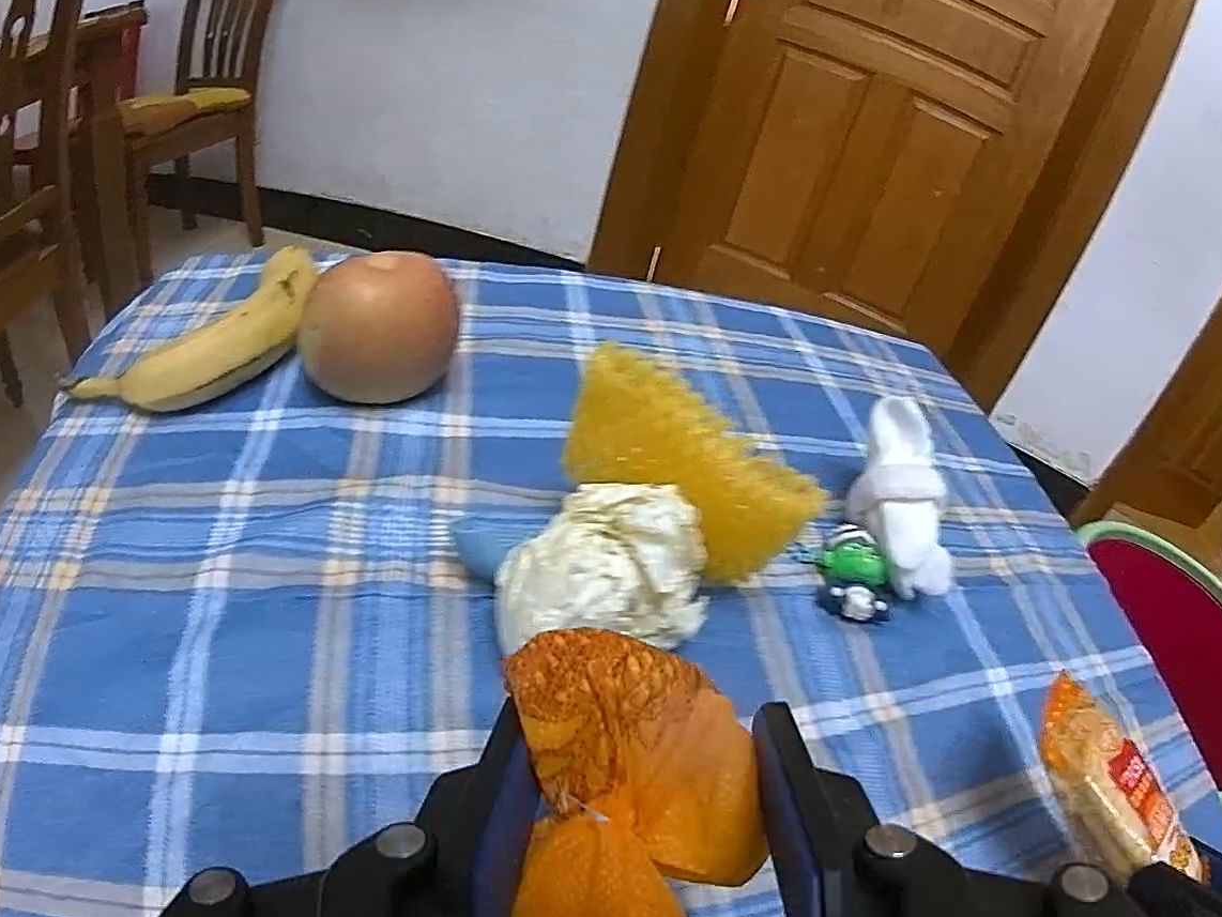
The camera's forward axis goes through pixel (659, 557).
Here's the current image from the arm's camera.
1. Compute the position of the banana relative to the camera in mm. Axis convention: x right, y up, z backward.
(-192, 78, -223)
